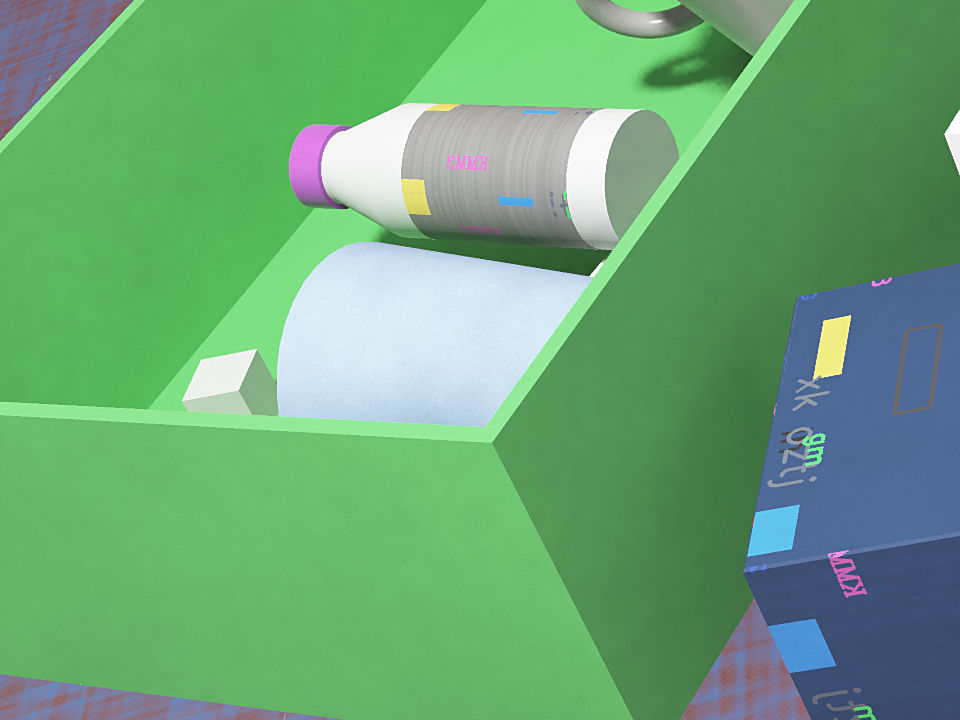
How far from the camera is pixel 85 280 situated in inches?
42.35

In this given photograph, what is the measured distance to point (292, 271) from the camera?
114.0 cm

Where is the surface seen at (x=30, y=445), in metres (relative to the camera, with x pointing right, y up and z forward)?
(-0.134, -0.026, 0.901)

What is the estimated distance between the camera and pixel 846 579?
2.534 ft

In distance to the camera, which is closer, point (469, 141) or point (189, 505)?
point (189, 505)

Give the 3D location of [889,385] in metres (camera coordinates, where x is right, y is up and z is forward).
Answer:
(0.111, -0.007, 0.815)

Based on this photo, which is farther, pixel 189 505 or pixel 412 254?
pixel 412 254

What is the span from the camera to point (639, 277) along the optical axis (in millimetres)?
835

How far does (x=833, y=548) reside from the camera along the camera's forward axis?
770 millimetres

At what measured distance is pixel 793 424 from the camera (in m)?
0.818

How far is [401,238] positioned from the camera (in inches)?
44.38

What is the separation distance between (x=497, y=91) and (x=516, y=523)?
414 millimetres

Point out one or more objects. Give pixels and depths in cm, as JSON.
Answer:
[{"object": "bottle", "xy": [490, 171], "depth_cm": 100.5}]

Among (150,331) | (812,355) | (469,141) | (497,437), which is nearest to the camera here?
(497,437)

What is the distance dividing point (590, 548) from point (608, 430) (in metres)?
0.033

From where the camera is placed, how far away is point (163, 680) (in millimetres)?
957

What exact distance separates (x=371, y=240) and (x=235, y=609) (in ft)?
0.856

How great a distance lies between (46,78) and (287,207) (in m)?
0.259
